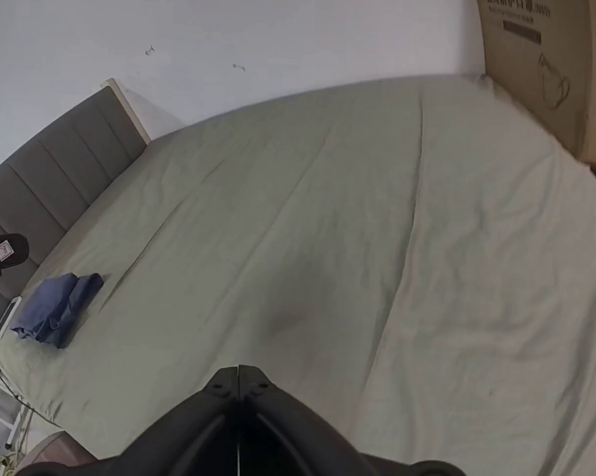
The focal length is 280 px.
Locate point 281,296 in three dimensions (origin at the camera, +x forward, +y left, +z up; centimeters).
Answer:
(36.2, 2.0, -7.6)

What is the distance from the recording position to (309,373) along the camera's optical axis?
0.281 meters

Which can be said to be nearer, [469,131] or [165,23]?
[469,131]

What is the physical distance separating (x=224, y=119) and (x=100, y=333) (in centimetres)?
90.2

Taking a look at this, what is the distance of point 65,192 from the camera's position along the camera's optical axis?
30.34 inches

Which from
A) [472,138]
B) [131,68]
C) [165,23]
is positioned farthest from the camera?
[131,68]

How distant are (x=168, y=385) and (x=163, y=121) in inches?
48.34

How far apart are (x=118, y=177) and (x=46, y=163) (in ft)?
1.042

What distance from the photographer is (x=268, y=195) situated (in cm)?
53.5

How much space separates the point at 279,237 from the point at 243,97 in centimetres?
85.8

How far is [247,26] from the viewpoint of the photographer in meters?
0.837

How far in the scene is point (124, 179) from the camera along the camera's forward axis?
36.22 inches

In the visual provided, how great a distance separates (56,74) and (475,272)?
1818 millimetres

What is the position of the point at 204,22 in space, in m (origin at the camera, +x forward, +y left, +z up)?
(0.823, 0.297, 0.825)

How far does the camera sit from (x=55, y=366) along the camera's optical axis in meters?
0.342

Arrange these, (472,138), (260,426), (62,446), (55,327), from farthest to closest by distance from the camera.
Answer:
1. (472,138)
2. (55,327)
3. (62,446)
4. (260,426)

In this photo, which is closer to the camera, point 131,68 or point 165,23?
point 165,23

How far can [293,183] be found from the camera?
545mm

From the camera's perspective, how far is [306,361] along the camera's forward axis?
292mm

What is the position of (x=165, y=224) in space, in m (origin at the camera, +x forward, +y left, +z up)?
(0.571, 0.289, 0.033)

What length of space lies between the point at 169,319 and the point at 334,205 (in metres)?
0.318

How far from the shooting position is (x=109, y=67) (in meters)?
0.940

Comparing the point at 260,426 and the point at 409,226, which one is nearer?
the point at 260,426
